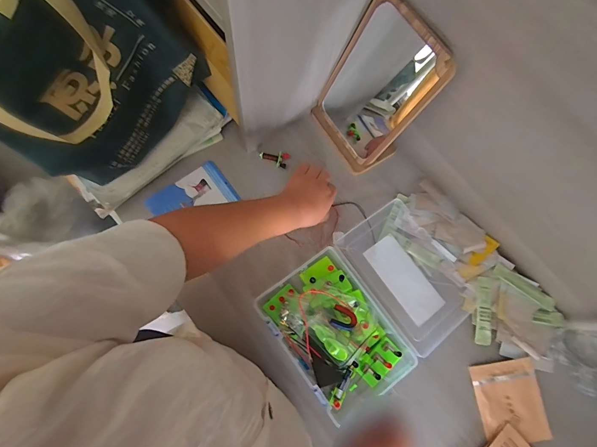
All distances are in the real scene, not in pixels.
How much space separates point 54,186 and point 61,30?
0.534m

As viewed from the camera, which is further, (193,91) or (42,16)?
(193,91)

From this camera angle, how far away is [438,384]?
531 mm

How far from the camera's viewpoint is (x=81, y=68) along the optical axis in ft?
1.448

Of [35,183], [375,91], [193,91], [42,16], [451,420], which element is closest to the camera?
[42,16]

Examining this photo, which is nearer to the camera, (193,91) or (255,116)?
(255,116)

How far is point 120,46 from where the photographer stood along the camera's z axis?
0.459 metres

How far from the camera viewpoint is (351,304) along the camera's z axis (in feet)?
1.712

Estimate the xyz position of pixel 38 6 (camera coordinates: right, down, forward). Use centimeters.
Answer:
(-27.4, -22.9, 34.8)

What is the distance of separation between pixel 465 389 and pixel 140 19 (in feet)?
2.404

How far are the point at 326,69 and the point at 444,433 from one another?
0.613 metres

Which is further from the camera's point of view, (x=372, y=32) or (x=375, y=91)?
(x=375, y=91)

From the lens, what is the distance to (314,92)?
0.586 metres

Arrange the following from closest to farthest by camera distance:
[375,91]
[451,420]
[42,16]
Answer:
[42,16]
[451,420]
[375,91]

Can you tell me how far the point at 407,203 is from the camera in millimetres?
610

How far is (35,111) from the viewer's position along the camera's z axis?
446 millimetres

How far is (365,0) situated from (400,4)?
52 millimetres

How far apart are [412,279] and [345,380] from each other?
0.664 ft

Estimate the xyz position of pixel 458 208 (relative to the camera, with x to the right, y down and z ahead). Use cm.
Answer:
(29.4, -2.7, 61.6)

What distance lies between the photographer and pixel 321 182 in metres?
0.559

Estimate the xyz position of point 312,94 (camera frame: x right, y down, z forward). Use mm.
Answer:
(24, -228, 586)

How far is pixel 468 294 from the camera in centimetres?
57.9

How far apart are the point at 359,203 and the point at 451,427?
39.1 centimetres
